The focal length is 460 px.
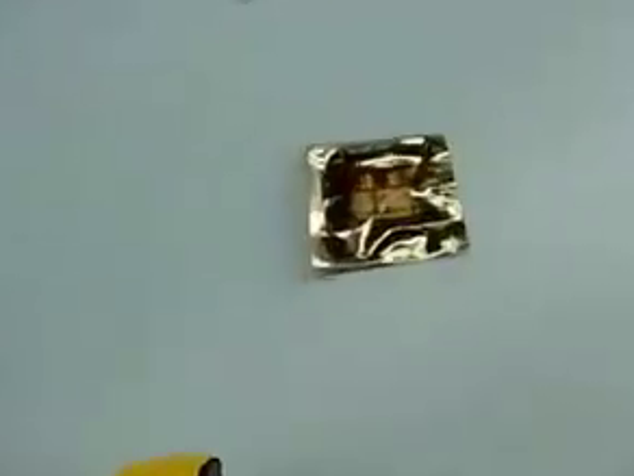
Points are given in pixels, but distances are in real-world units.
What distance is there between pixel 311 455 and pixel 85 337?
4.44 inches

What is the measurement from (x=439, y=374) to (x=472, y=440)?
0.026 m

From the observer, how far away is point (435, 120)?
212 millimetres

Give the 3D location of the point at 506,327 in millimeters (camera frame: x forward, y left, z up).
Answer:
(158, -70, -34)

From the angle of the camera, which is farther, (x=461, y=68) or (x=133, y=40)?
(x=133, y=40)

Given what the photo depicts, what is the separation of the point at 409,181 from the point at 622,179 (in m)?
0.104

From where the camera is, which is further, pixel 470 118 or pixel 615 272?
pixel 470 118

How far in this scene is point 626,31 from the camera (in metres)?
0.238

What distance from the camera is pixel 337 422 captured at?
0.153 meters

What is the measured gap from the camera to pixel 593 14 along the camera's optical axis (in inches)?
9.77

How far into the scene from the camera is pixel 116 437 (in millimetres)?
163

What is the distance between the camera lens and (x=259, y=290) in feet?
0.599

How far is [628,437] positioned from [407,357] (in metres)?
0.090

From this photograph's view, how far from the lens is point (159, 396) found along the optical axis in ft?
0.552

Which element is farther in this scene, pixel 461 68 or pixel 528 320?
pixel 461 68

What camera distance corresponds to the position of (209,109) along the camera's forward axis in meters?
0.238

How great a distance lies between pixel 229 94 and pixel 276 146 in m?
0.051

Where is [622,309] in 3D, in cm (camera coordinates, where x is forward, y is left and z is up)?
(15.2, -12.0, -3.0)

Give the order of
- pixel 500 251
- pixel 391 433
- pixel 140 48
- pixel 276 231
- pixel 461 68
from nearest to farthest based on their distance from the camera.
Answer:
pixel 391 433, pixel 500 251, pixel 276 231, pixel 461 68, pixel 140 48

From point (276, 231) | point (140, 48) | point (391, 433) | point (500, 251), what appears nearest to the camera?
point (391, 433)

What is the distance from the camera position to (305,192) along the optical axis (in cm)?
20.2

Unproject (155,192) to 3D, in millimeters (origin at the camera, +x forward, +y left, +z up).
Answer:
(216, 81, 22)
